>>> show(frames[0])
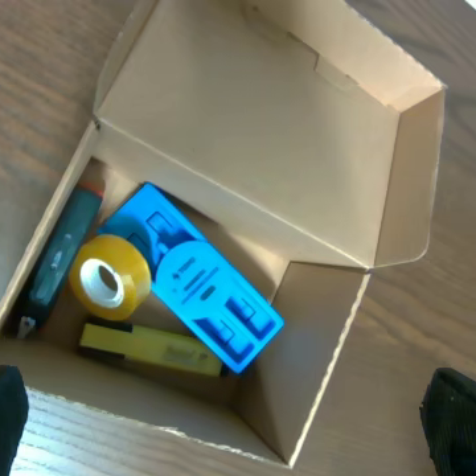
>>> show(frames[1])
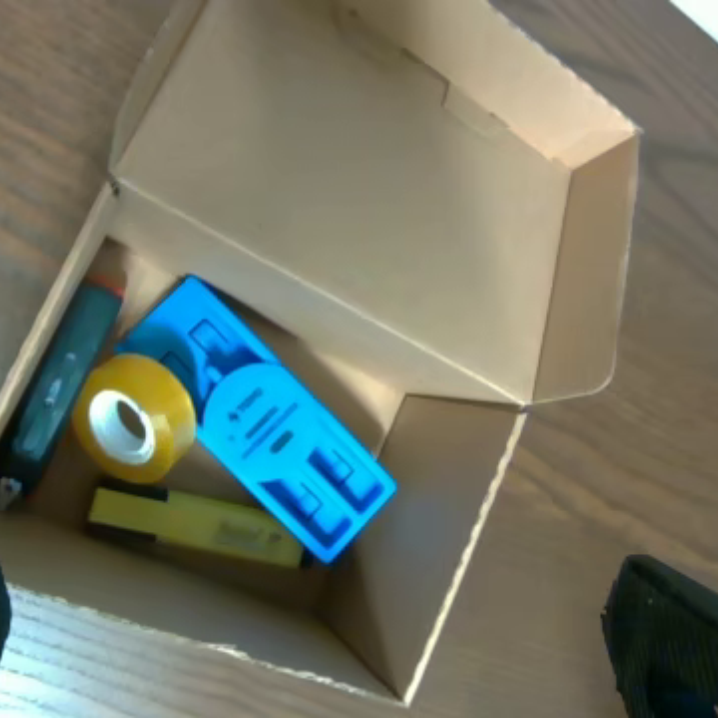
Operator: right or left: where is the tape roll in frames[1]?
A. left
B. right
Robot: A.
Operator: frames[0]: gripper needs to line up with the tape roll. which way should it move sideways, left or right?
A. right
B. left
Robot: B.
